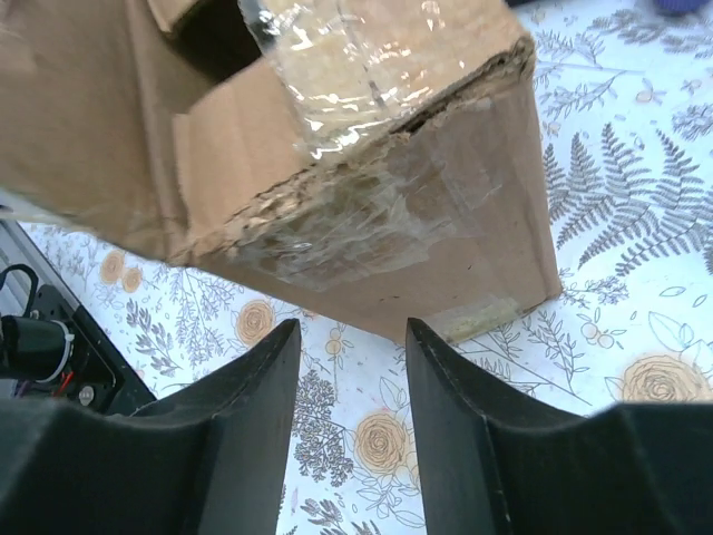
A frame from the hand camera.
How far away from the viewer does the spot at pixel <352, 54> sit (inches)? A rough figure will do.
About 4in.
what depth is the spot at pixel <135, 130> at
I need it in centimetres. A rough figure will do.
Estimated at 13cm.
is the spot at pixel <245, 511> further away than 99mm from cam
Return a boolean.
false
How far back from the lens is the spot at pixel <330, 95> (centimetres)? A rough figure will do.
Looks like 10cm.
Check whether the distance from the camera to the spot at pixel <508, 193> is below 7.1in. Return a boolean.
true
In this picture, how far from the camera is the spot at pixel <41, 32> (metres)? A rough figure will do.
Its depth is about 0.11m.
